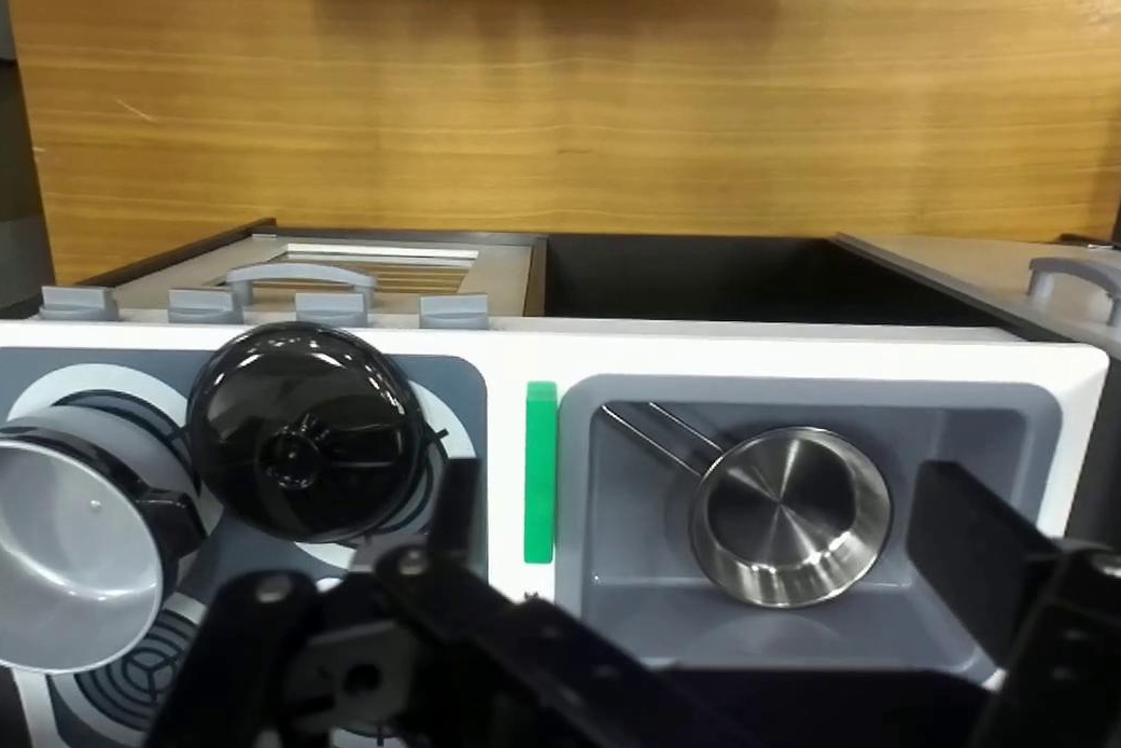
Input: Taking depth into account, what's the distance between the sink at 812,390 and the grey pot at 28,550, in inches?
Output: approx 16.8 in
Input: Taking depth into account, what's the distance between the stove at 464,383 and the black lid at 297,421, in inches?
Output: approx 3.4 in
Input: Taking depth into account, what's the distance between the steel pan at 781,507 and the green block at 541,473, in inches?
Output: approx 6.8 in
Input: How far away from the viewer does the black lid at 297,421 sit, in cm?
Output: Somewhere near 39.7 cm.
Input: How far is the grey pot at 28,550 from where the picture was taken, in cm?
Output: The camera is 43.2 cm from the grey pot at 28,550.
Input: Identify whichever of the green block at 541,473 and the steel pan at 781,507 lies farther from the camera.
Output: Farther: the steel pan
